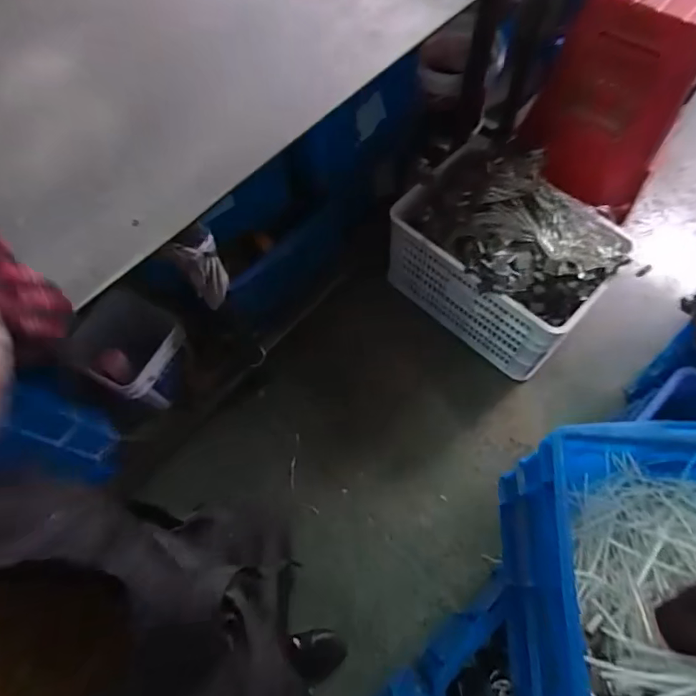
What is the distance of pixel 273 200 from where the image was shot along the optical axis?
3.880 ft

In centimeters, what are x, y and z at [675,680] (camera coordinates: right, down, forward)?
(40.8, 41.4, 61.1)

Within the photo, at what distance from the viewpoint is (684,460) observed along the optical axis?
723 mm

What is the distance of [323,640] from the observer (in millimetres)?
1135

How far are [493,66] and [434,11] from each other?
0.55 m

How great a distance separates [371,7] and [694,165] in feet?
5.07

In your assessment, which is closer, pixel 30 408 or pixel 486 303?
pixel 30 408

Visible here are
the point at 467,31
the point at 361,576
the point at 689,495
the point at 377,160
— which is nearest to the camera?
the point at 689,495

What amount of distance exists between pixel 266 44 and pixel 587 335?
1168 millimetres

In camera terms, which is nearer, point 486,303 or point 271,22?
point 271,22

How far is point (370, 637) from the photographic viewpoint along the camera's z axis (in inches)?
44.68

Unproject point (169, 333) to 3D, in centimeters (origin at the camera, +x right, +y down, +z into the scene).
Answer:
(-45.3, -3.7, 124.3)

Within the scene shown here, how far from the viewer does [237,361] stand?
1368mm

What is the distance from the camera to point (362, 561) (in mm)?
1251

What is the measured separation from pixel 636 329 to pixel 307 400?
1022 mm

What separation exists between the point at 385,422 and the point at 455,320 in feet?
1.18

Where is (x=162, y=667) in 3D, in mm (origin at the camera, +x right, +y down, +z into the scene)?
(-89, 153, 235)

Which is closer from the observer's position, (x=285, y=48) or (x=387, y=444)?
(x=285, y=48)

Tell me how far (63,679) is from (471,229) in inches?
48.48

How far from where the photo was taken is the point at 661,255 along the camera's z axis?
169.8 centimetres

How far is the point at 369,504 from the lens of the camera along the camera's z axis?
132.6 centimetres

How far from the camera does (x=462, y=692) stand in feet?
2.98

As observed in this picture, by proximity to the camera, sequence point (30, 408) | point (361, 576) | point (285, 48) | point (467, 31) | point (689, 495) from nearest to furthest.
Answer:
point (689, 495) < point (30, 408) < point (285, 48) < point (361, 576) < point (467, 31)
